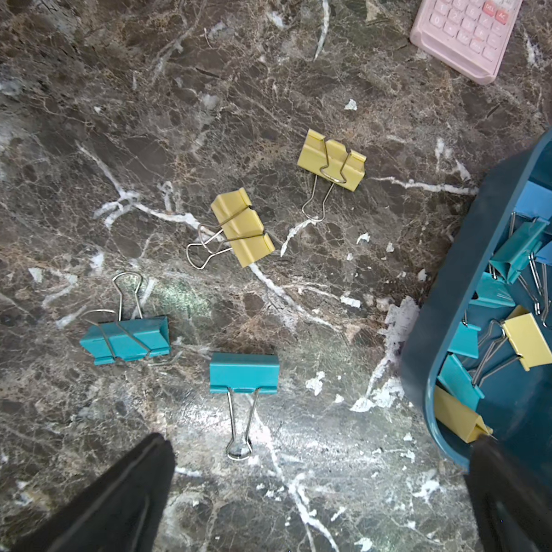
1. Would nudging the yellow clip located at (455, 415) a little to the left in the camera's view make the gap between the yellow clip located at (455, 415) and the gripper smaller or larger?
Smaller.
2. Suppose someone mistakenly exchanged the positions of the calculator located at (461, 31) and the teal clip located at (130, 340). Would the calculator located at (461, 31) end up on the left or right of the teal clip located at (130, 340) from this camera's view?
Left.
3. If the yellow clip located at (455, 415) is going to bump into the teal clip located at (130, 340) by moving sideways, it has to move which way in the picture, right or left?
Left.
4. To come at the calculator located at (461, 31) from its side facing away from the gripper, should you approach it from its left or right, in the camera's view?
Right.
